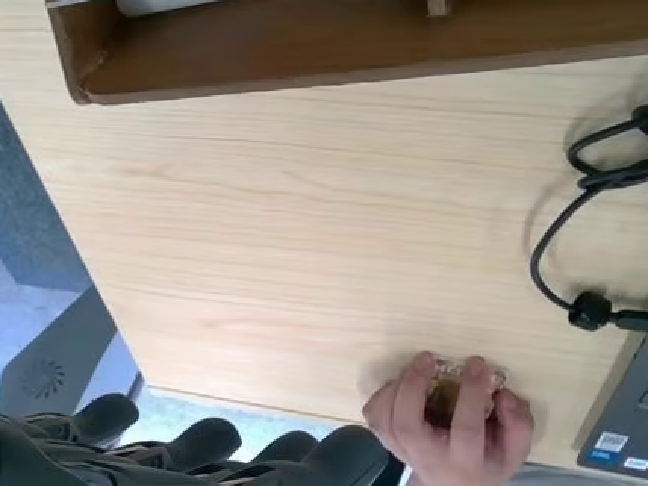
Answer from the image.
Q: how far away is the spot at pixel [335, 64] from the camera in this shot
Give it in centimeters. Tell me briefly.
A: The depth of the spot at pixel [335, 64] is 15.9 centimeters.
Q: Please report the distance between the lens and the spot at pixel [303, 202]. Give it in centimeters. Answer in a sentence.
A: Along the camera's viewing axis, the spot at pixel [303, 202] is 39.9 centimeters out.
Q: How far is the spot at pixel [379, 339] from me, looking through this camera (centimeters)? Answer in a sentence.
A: The spot at pixel [379, 339] has a depth from the camera of 49.1 centimeters.
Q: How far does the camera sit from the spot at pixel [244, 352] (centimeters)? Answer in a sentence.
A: Relative to the camera, the spot at pixel [244, 352] sits at a depth of 54.4 centimeters.
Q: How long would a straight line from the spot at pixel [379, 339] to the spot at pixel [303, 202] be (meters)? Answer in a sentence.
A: The 3D distance between the spot at pixel [379, 339] and the spot at pixel [303, 202] comes to 0.143 meters.
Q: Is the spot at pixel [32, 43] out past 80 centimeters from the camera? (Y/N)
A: N
